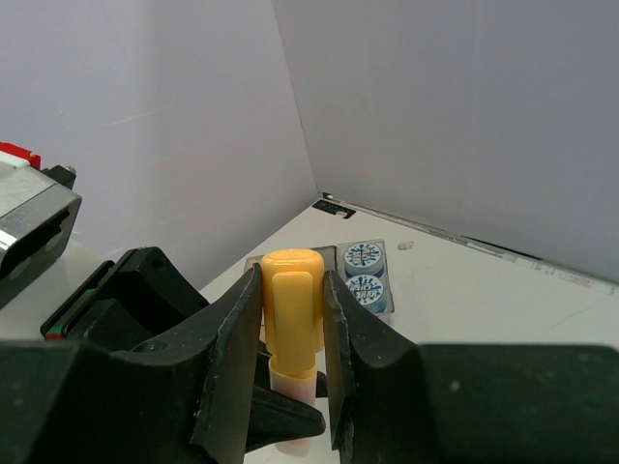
### Where along the depth axis is the spot at x=250, y=195, counting from the camera, in centimeters?
roughly 80.4 centimetres

### Which is farther out, the spot at x=502, y=64 or the spot at x=395, y=112?
the spot at x=395, y=112

### What distance separates the spot at x=91, y=143 from the spot at x=14, y=301, in centimeters?
roughly 49.4 centimetres

